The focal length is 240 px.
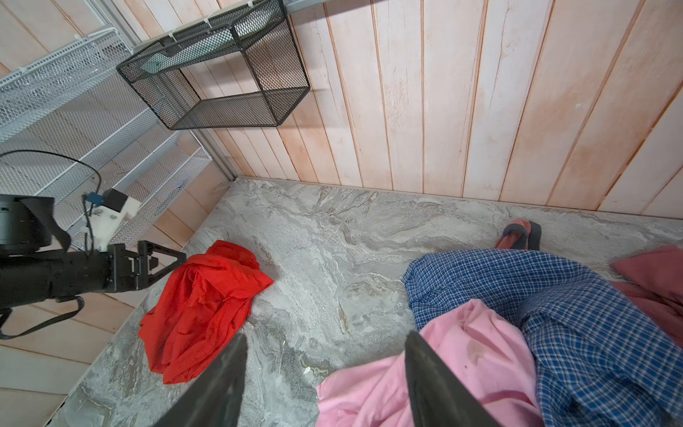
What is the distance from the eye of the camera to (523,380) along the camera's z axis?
0.676ft

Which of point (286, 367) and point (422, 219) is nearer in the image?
point (286, 367)

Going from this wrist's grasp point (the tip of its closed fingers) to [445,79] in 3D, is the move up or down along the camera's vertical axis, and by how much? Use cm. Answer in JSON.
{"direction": "up", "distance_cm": 24.0}

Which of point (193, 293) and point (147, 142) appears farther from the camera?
point (147, 142)

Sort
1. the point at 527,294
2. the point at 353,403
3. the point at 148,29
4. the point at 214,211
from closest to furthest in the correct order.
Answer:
the point at 353,403
the point at 527,294
the point at 148,29
the point at 214,211

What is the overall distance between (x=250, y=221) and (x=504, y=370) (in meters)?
0.579

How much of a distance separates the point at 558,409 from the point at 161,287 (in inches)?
29.03

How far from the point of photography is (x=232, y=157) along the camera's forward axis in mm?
781

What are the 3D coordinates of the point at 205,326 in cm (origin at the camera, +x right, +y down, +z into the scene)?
(-24.8, 22.4, 49.0)

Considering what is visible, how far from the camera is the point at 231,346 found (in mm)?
80

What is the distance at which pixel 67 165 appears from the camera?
18.97 inches

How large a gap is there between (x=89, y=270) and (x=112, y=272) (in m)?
0.025

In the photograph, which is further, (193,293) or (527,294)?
(193,293)

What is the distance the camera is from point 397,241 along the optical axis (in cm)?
47.1

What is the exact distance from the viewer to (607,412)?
0.171m

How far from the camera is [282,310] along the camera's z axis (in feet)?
1.515

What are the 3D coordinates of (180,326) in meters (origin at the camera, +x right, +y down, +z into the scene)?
(-0.288, 0.215, 0.471)

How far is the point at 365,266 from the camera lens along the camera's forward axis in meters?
0.462

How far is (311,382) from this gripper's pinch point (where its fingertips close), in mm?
346

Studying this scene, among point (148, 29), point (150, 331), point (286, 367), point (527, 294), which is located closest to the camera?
point (527, 294)

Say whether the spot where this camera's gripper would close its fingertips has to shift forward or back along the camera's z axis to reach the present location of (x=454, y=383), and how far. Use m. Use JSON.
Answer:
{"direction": "back", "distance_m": 0.027}

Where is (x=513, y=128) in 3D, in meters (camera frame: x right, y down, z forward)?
(0.297, -0.120, 0.377)

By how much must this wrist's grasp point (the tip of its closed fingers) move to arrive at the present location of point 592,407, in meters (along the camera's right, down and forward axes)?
(0.195, 0.084, 0.081)

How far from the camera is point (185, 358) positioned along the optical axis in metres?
0.449

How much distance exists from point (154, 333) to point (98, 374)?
18.5cm

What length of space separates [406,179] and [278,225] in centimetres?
32.5

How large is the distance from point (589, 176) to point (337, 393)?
48.8cm
